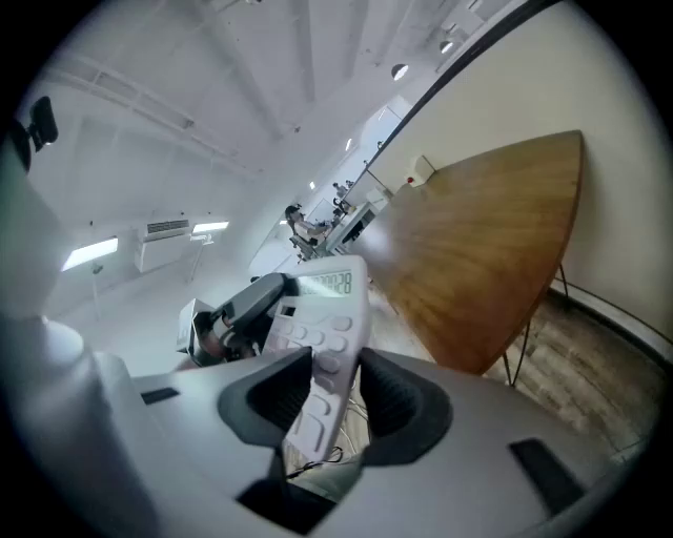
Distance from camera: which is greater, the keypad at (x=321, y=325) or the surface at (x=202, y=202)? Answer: surface at (x=202, y=202)
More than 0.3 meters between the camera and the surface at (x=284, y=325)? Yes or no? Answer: No
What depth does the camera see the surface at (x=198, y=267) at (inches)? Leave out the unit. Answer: 150.1
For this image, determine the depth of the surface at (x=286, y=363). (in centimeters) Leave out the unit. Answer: 7.4
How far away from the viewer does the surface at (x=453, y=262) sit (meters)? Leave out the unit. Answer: 0.272
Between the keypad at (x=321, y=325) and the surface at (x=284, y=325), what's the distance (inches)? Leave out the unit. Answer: 1.5
